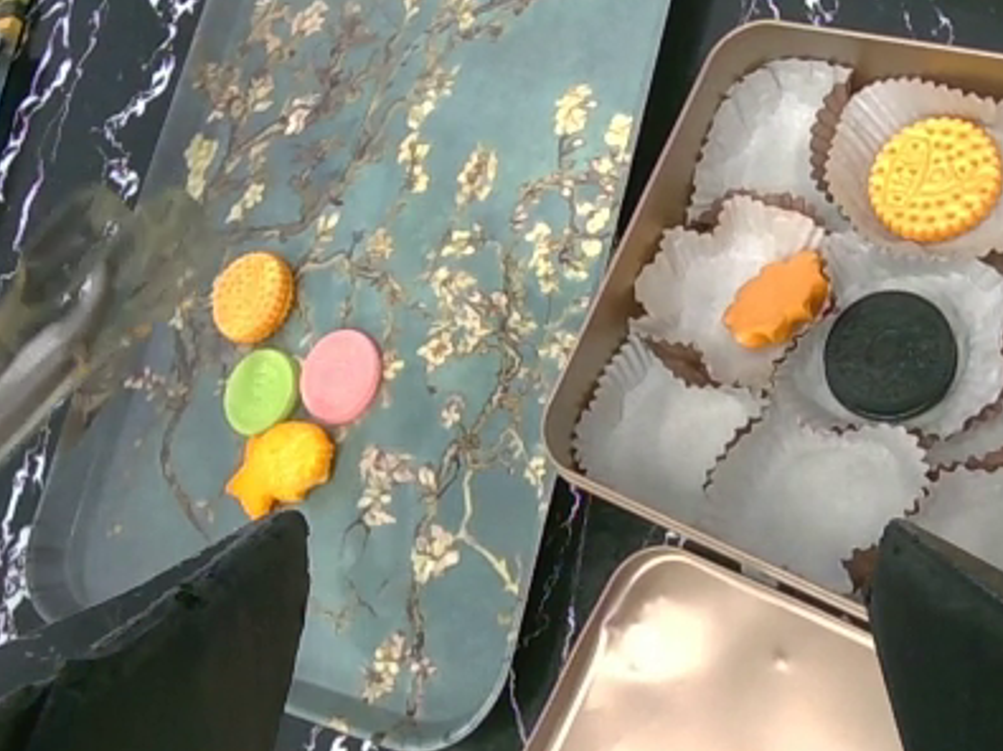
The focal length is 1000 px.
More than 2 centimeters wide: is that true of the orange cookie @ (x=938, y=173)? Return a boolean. True
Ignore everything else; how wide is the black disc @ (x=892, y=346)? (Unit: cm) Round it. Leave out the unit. 4
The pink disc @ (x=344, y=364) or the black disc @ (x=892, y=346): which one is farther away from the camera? pink disc
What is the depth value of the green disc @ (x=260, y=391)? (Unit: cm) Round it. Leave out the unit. 48
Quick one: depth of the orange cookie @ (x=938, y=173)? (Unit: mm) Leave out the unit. 359
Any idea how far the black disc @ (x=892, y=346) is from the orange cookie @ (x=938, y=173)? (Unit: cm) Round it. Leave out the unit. 7
